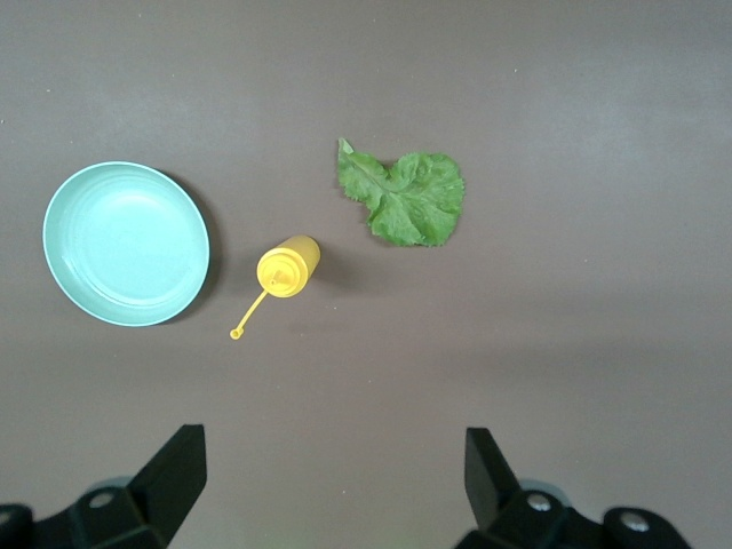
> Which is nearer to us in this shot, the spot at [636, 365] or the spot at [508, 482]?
The spot at [508, 482]
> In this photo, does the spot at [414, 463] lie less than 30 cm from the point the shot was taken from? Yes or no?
No
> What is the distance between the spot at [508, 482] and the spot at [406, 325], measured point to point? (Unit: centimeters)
45.6 cm
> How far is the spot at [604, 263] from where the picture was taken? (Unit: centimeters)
55.2 cm
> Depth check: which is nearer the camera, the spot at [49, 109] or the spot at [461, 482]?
The spot at [49, 109]
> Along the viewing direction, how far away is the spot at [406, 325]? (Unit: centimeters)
57.0 cm
